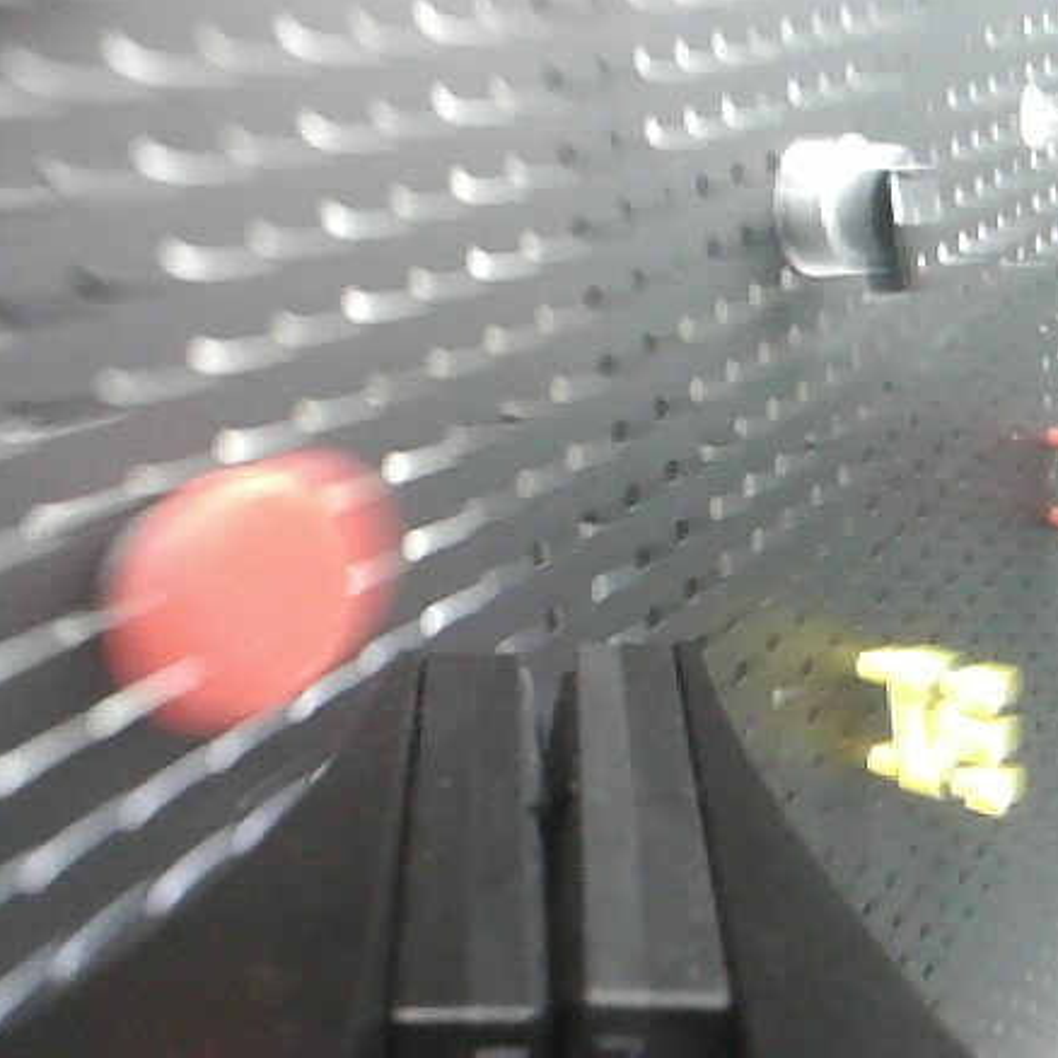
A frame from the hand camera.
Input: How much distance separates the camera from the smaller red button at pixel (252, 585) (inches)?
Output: Around 7.3 inches.
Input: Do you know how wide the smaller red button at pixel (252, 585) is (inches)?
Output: Around 1.5 inches.
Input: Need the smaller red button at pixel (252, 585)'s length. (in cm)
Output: Around 5.8 centimetres.
